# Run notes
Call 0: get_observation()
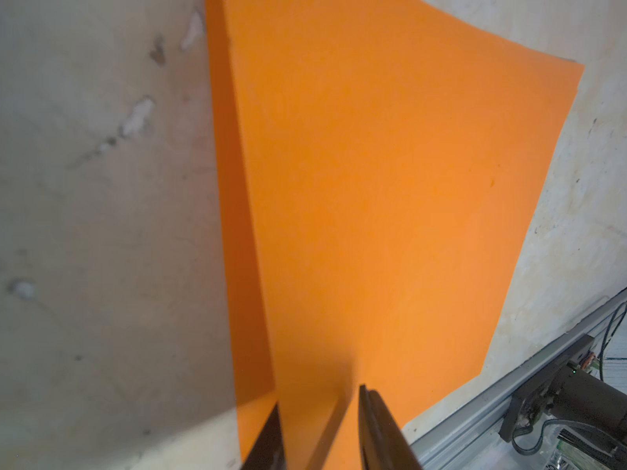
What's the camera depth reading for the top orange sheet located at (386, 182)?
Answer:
90 millimetres
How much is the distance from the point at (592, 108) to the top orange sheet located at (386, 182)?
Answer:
174 millimetres
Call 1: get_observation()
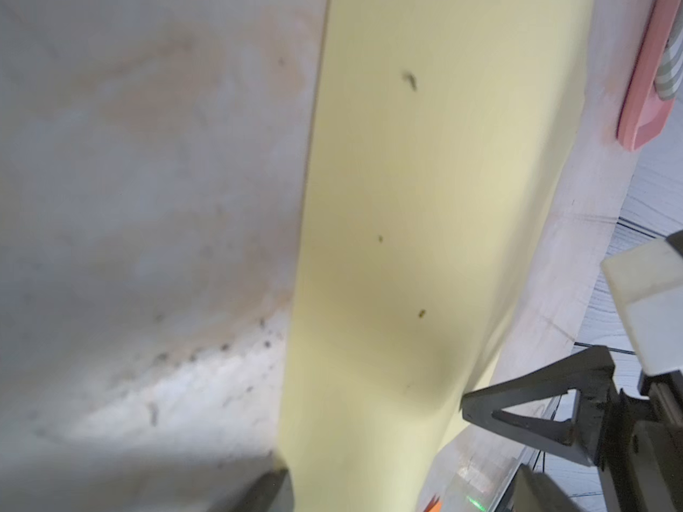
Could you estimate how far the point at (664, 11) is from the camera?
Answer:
224 millimetres
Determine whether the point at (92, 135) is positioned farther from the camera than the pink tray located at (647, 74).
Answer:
no
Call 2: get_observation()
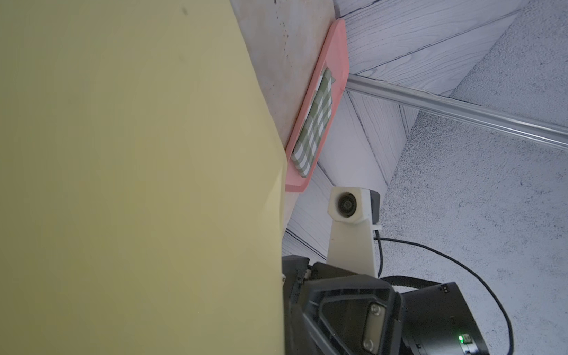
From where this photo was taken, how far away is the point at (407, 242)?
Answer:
602 millimetres
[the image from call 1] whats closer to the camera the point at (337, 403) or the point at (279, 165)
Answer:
the point at (279, 165)
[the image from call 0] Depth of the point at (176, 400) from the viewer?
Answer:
81 millimetres
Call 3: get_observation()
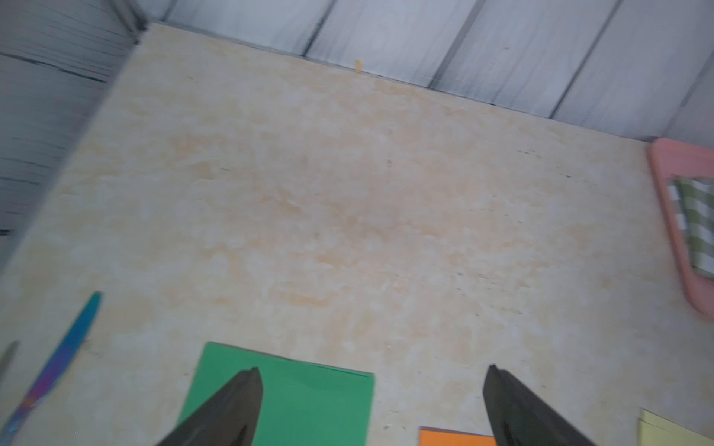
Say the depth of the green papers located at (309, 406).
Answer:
261 millimetres
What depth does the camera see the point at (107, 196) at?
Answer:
297 millimetres
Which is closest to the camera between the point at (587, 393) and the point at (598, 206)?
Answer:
the point at (587, 393)
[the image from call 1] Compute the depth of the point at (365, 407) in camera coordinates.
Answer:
111 millimetres
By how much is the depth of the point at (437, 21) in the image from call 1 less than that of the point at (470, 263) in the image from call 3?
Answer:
272 millimetres
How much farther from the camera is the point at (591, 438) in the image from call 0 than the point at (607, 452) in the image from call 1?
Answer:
122 millimetres
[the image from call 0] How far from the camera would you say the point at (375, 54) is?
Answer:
76 millimetres
